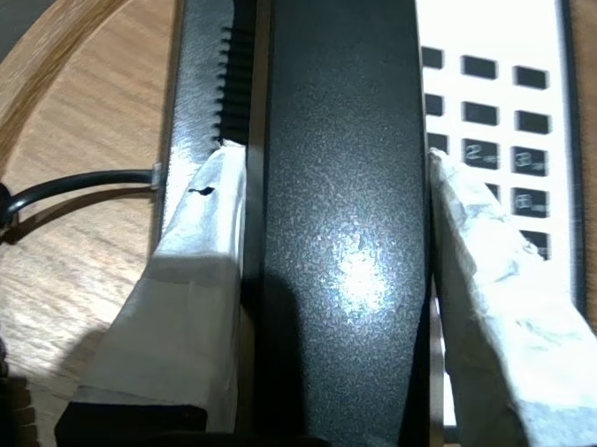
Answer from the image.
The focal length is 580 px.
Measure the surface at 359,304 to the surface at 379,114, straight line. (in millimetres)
Approx. 40 millimetres
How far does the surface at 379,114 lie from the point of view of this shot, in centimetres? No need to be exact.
Approx. 12 centimetres
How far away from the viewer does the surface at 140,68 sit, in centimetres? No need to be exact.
Approx. 22 centimetres
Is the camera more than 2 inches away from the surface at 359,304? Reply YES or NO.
YES
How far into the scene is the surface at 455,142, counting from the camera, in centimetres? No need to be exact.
Approx. 20 centimetres
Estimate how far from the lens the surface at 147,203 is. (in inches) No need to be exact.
Approx. 8 inches
